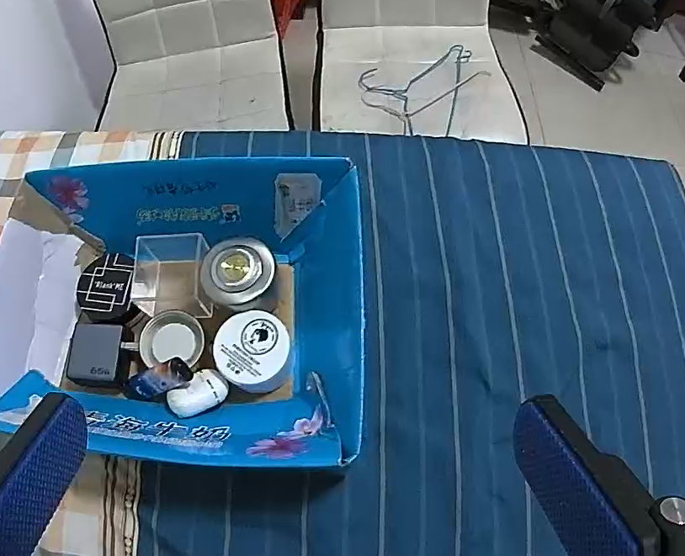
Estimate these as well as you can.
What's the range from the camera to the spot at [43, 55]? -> 97.5 cm.
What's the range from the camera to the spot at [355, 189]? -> 41.5 cm.
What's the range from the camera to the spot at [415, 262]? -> 50.8 cm.
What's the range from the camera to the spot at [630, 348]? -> 46.6 cm.
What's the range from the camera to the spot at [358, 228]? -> 40.0 cm.
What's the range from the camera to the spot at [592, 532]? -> 7.9 cm.
